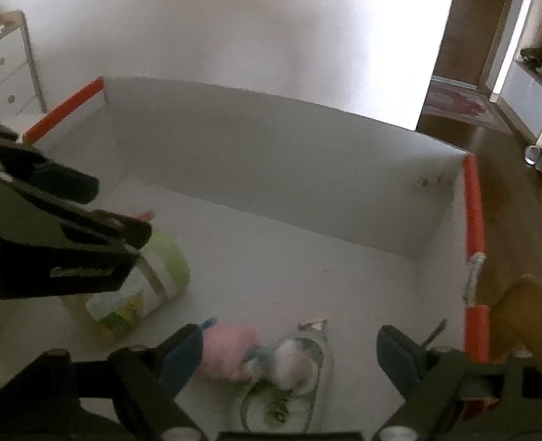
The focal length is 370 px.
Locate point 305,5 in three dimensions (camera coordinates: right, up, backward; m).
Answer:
(0.081, 0.563, -0.840)

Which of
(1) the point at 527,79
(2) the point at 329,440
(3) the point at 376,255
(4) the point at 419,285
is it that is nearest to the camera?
(2) the point at 329,440

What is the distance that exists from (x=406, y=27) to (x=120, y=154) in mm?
880

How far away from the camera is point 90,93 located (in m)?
0.24

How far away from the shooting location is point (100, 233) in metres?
0.13

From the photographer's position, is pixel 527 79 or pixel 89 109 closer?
pixel 89 109

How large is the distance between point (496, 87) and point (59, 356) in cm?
284.9

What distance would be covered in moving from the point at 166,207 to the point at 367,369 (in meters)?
0.20

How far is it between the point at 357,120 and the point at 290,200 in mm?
82

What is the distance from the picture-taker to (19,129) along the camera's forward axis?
39.0 centimetres

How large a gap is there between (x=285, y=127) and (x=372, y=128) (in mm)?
55

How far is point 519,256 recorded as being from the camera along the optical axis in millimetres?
1230

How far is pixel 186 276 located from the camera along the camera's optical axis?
0.23 m

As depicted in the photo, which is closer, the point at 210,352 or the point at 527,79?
the point at 210,352

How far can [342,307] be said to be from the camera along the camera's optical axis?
9.22 inches

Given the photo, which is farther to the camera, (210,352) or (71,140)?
(71,140)

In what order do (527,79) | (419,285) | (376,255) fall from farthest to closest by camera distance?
(527,79), (376,255), (419,285)

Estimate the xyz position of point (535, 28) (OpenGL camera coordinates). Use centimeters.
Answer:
(175.0, 134.7, -175.0)

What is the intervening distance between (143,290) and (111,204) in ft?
0.41

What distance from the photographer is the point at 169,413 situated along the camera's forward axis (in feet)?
0.22

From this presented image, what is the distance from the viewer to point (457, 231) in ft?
0.56

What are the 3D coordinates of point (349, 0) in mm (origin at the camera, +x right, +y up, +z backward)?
(194, 578, -818)

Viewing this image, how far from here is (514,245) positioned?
1270 mm
